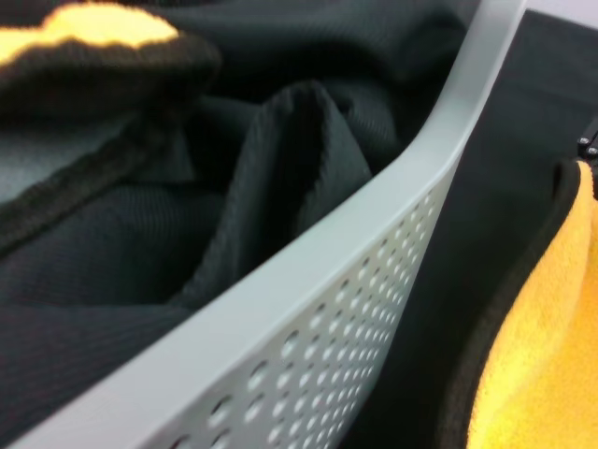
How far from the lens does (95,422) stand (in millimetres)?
66

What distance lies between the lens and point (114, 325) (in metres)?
0.081

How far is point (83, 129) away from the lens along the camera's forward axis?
121mm

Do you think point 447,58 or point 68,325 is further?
point 447,58

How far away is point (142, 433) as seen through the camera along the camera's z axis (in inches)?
2.60

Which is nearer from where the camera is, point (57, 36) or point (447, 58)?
point (57, 36)

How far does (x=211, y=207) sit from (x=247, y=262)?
4.0 centimetres

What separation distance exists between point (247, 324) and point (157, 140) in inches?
2.75

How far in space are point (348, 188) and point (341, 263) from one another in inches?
0.77

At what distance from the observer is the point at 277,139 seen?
105 mm

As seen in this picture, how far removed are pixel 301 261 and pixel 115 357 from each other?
3.1 cm

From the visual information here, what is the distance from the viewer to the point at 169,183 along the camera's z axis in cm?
13.9

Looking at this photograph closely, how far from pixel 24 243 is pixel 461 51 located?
0.308ft

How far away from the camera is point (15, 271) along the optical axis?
0.320 ft

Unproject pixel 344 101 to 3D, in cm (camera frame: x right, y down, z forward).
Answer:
(1.1, -2.8, 12.6)

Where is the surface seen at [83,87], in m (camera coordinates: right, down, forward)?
(-0.038, -0.025, 0.105)

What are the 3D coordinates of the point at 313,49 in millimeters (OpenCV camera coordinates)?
(5, -42, 136)

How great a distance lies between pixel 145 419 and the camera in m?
0.067

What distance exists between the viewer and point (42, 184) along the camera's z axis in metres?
0.110

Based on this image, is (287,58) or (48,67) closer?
(48,67)

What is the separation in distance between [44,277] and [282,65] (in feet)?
0.239
